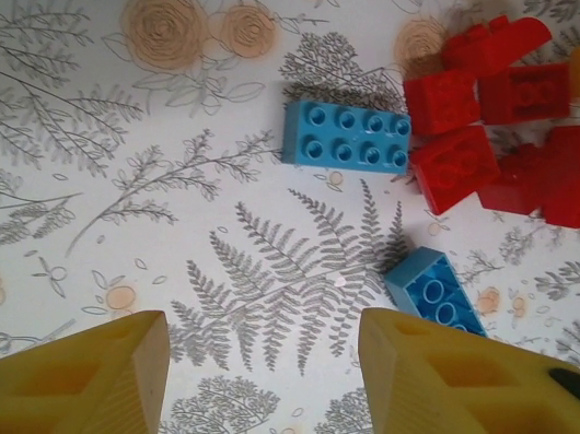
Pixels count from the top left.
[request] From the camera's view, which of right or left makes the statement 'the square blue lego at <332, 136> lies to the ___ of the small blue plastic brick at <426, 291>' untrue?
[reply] right
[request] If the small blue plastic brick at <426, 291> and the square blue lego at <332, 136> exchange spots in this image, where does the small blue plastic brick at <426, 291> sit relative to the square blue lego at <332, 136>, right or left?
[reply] left
